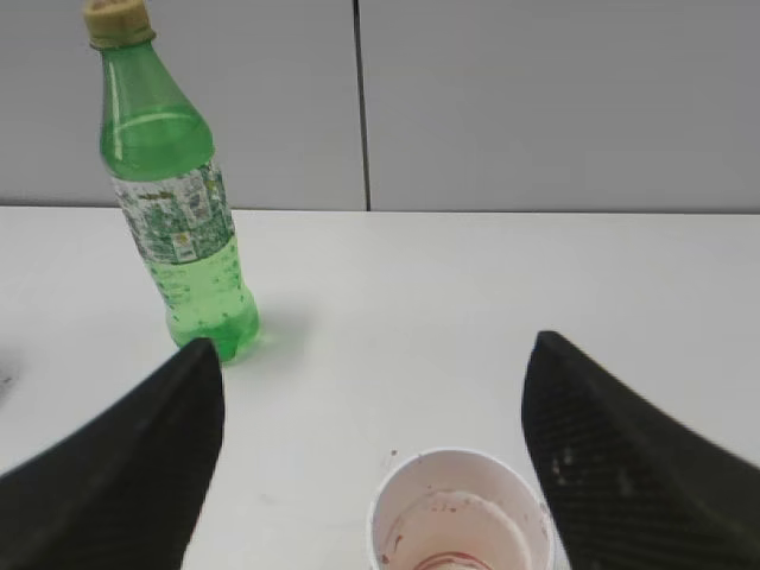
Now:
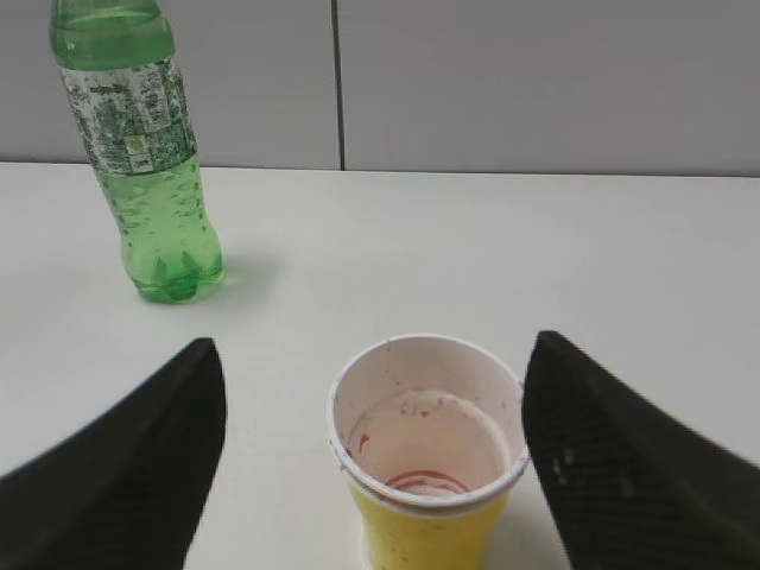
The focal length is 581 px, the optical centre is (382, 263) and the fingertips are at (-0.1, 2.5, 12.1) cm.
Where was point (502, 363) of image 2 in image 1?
[524, 482]
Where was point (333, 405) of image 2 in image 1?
[371, 528]
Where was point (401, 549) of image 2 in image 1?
out of view
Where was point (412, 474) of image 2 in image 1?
[441, 555]
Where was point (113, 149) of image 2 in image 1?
[160, 243]
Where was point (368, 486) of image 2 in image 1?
out of view
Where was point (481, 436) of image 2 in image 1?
[505, 535]
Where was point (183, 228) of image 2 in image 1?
[223, 301]
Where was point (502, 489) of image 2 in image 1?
out of view
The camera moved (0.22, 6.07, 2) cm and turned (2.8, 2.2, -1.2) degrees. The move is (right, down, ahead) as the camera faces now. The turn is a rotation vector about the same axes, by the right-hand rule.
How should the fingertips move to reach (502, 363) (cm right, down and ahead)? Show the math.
Match in image 1: (524, 482)
Lens distortion: small
Without the rotation = (524, 482) rotated by (-2.8, -2.2, 1.2) degrees = (498, 516)
Parallax in y = 516 − 363 = 153 px
Pixels from centre = 516 − 263 = 253 px
Depth = (focal length × move down − pixels from centre × move ahead) / parallax = (581 × 6.07 − 253 × 2) / 153 = (3526.67 − 506) / 153 = 3020.67 / 153 = 19.7 cm
Right of the camera = (x − centre x) × depth / focal length = (502 − 382) × 19.7 / 581 = 4.1 cm
Down from the camera = (y − centre y) × depth / focal length = (363 − 263) × 19.7 / 581 = 3.4 cm
Offset = (right, down, depth) − fingertips = (4.1, 3.4, 19.7) − (-0.1, 2.5, 12.1) = (4.2, 0.9, 7.6) cm
Would the fingertips close on that exact spot? no
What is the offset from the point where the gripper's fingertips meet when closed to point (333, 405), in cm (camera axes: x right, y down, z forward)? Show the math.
Match in image 1: (371, 528)
Lens distortion: small
Without the rotation = (371, 528) rotated by (-2.8, -2.2, 1.2) degrees = (342, 563)
Parallax in y = 563 − 405 = 158 px
Pixels from centre = 563 − 263 = 300 px
Depth = (focal length × move down − pixels from centre × move ahead) / parallax = (581 × 6.07 − 300 × 2) / 158 = (3526.67 − 600) / 158 = 2926.67 / 158 = 18.5 cm
Right of the camera = (x − centre x) × depth / focal length = (333 − 382) × 18.5 / 581 = -1.6 cm
Down from the camera = (y − centre y) × depth / focal length = (405 − 263) × 18.5 / 581 = 4.5 cm
Offset = (right, down, depth) − fingertips = (-1.6, 4.5, 18.5) − (-0.1, 2.5, 12.1) = (-1.5, 2.0, 6.4) cm
Would the fingertips close on that exact spot? no
